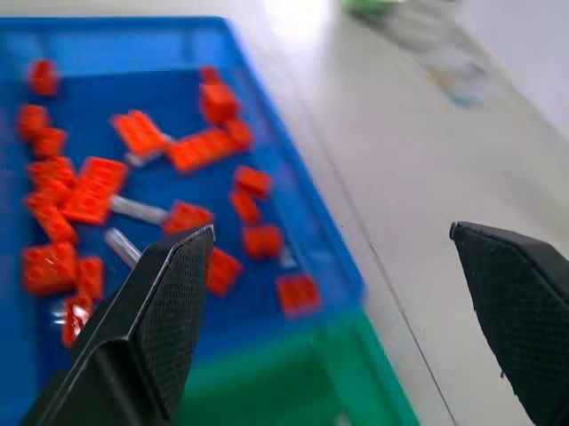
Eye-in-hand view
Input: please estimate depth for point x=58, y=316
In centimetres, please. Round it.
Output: That's 21 cm.
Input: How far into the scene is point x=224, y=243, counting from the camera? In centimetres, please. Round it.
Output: Looks like 27 cm.
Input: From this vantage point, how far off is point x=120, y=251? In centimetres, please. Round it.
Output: Its depth is about 23 cm.
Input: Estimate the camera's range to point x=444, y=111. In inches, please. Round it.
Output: 18 in or so.
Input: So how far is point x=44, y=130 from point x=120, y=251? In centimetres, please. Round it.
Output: They're about 14 cm apart.
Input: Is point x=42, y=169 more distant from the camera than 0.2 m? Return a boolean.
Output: True
